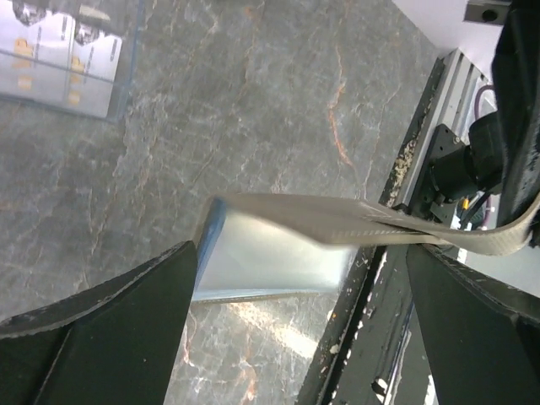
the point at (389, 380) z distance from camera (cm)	37.7
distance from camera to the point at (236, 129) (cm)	39.2
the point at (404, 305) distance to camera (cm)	41.9
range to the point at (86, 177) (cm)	31.7
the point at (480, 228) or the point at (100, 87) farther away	point at (480, 228)
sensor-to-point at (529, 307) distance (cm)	7.6
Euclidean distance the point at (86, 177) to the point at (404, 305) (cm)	35.6
